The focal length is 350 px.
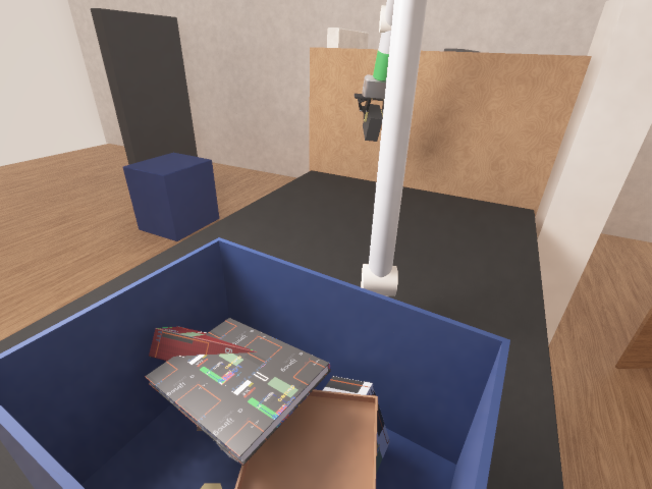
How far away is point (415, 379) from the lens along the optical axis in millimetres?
430

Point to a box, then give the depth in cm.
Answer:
(373, 123), 99.1 cm

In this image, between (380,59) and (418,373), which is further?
(380,59)

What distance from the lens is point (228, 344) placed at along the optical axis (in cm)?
40.5

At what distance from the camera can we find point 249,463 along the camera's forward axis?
33.9 cm

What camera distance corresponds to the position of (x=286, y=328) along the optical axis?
20.42 inches

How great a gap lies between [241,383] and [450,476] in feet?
0.98

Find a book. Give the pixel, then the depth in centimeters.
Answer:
(240,387), 35.0 centimeters

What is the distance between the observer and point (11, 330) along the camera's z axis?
1571 millimetres

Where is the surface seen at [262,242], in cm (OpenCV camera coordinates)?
(-17.6, -0.4, 96.4)

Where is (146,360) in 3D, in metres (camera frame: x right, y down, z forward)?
(-0.235, 0.151, 0.456)

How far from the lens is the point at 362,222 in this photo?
1098 millimetres

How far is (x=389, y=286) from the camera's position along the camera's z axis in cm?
62.6

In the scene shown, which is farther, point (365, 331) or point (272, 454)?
point (365, 331)

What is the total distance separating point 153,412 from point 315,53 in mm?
1295

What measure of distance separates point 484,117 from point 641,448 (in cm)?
123.6

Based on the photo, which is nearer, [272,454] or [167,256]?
[272,454]

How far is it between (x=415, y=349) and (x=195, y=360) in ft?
0.84

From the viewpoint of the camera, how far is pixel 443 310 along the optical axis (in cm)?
73.4
